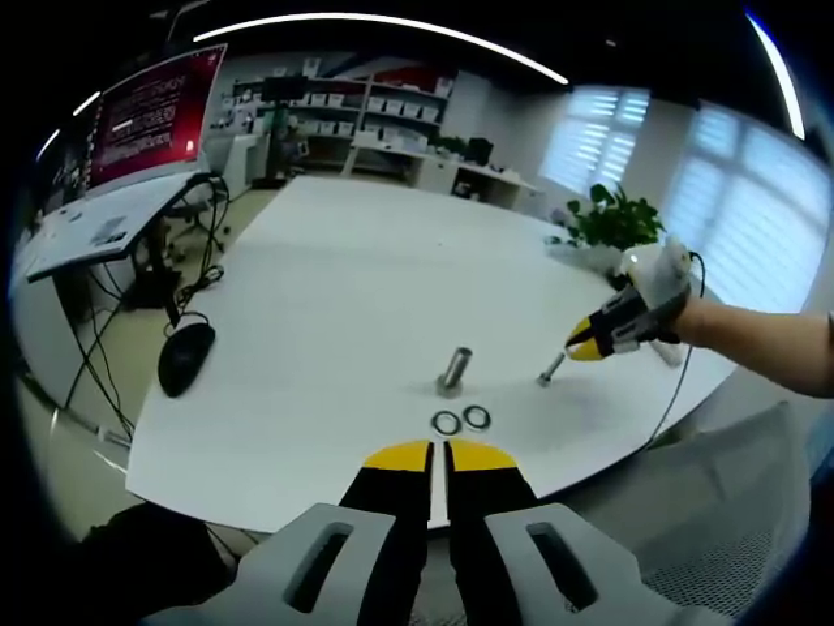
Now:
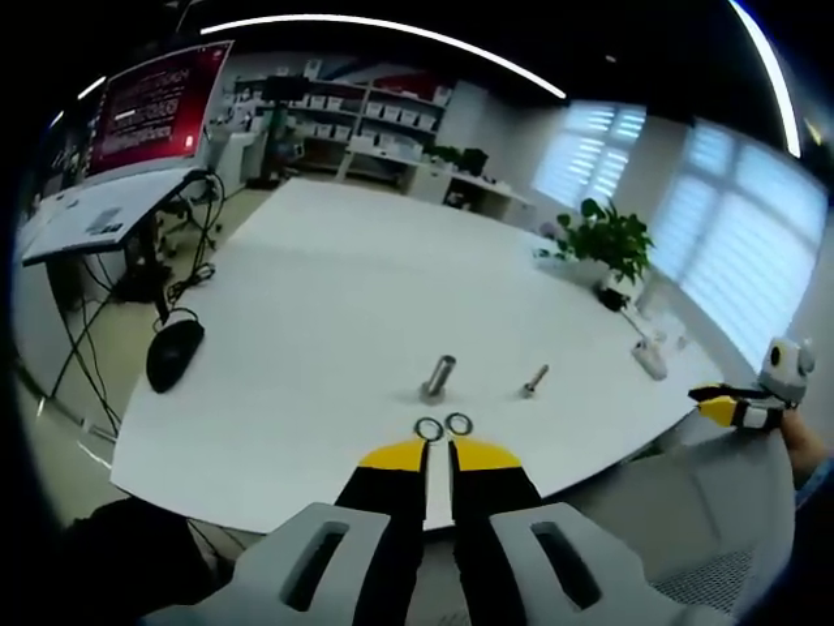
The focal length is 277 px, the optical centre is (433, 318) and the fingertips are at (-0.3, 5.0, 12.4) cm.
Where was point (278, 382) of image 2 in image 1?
[291, 381]
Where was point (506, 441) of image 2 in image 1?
[509, 438]
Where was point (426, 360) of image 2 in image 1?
[441, 353]
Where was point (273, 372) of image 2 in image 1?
[285, 371]
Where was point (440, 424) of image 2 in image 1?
[457, 417]
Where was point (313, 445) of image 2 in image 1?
[327, 444]
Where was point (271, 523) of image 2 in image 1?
[278, 525]
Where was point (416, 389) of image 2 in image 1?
[432, 382]
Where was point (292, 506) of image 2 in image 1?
[299, 508]
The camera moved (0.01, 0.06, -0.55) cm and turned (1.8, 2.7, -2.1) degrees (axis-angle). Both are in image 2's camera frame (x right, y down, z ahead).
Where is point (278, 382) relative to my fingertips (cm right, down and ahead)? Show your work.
Same point in image 1: (291, 381)
Lens distortion: too large to triangulate
Depth ≈ 28.1 cm
Right of the camera ≈ -18.2 cm
Down from the camera ≈ 7.5 cm
From the fingertips = (right, down, depth) − fingertips = (-18.2, 7.5, 28.1) − (-0.3, 5.0, 12.4) = (-17.9, 2.5, 15.7) cm
Between the fingers? no
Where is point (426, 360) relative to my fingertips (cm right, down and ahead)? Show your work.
Same point in image 1: (441, 353)
Lens distortion: small
Without the rotation = (441, 353) rotated by (-1.8, -2.7, 2.1) degrees = (426, 362)
Shift in y = 362 − 360 = 2 px, too small to triangulate
Depth ≈ 39.3 cm
Right of the camera = (x − centre x) × depth / focal length = (426 − 433) × 39.3 / 277 = -1.0 cm
Down from the camera = (y − centre y) × depth / focal length = (360 − 318) × 39.3 / 277 = 6.0 cm
From the fingertips = (right, down, depth) − fingertips = (-1.0, 6.0, 39.3) − (-0.3, 5.0, 12.4) = (-0.7, 1.0, 26.9) cm
Between the fingers? no
